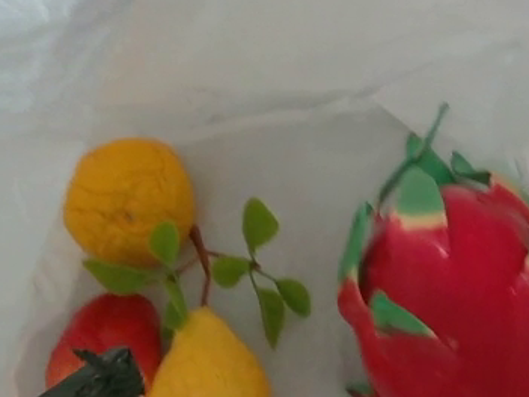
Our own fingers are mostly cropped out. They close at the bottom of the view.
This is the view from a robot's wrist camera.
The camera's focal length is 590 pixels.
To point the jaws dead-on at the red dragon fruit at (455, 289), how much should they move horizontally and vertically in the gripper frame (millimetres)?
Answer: right 38 and down 64
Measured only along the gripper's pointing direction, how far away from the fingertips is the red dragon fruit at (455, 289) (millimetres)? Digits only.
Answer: 105
